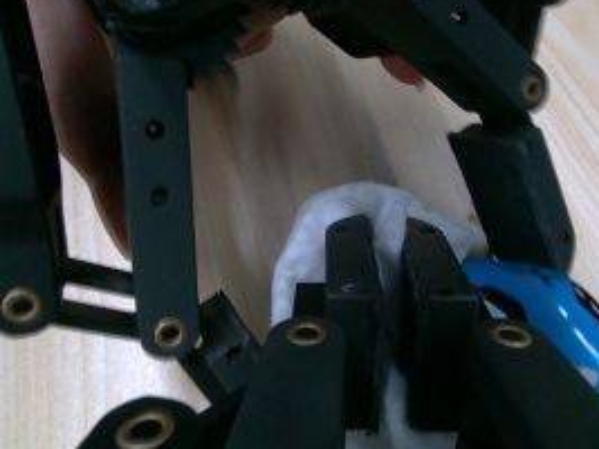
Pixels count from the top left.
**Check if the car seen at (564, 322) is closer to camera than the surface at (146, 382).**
Yes

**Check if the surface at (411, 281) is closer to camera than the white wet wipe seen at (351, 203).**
Yes

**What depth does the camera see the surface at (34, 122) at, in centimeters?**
About 6.4 centimeters

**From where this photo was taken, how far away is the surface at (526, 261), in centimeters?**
About 10.4 centimeters

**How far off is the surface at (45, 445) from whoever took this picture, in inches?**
About 4.7 inches

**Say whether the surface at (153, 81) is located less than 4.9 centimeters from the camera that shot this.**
No

